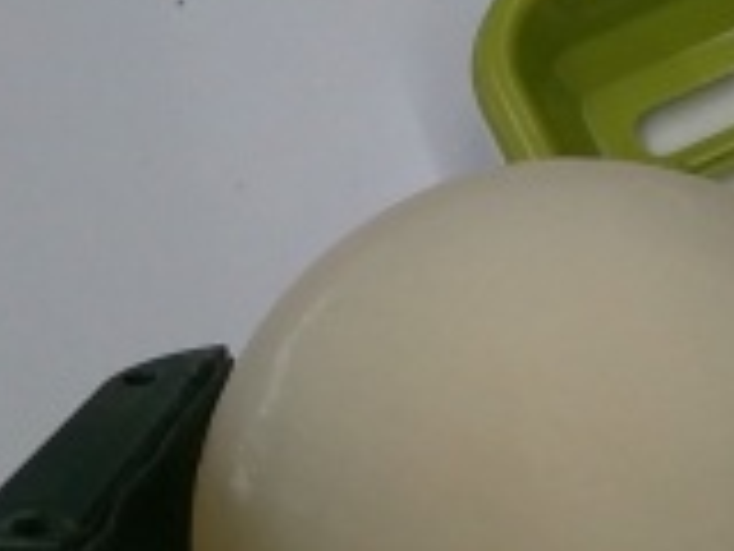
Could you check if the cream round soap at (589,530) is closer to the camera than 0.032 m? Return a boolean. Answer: false
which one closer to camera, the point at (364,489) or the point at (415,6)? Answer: point at (364,489)
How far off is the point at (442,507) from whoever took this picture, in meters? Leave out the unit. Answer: 0.07
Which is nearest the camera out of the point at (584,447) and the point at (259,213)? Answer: point at (584,447)
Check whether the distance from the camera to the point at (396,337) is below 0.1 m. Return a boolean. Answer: true
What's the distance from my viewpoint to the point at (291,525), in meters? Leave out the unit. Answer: 0.08
